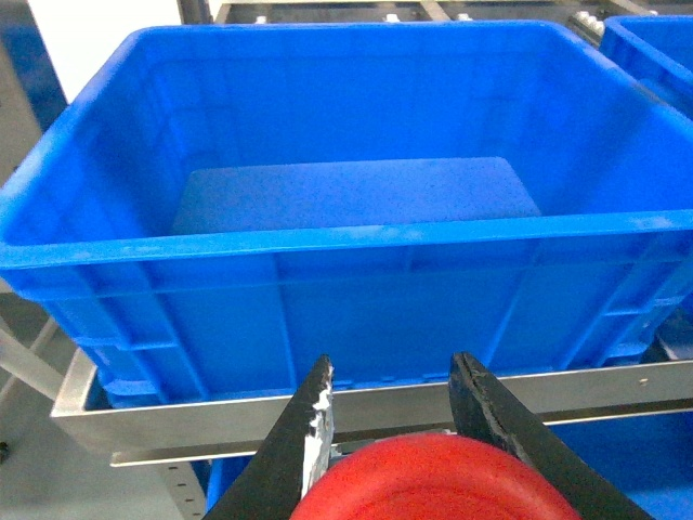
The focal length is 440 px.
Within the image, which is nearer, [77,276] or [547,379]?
[77,276]

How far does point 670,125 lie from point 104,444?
46.0 cm

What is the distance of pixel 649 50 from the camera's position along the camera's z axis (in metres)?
0.395

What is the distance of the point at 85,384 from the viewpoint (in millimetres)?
301

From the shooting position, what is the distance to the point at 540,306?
0.850 feet

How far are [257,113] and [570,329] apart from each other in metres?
0.370

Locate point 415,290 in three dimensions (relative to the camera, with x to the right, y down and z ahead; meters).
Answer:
(0.032, 0.010, 0.237)

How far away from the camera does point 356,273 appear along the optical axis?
223 mm

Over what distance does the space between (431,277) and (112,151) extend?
266 mm

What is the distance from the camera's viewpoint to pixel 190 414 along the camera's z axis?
29.6 centimetres

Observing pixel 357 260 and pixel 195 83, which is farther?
pixel 195 83

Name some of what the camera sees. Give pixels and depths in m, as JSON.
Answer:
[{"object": "red button", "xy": [433, 481], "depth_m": 0.060}, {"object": "blue box", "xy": [326, 244], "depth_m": 0.201}]

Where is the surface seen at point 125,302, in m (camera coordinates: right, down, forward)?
(-0.120, 0.015, 0.228)

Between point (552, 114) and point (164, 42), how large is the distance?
1.269 feet

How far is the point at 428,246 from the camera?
213 mm

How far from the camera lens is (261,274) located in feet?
0.718

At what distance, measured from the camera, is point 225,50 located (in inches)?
16.49

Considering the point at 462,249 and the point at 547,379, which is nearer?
the point at 462,249
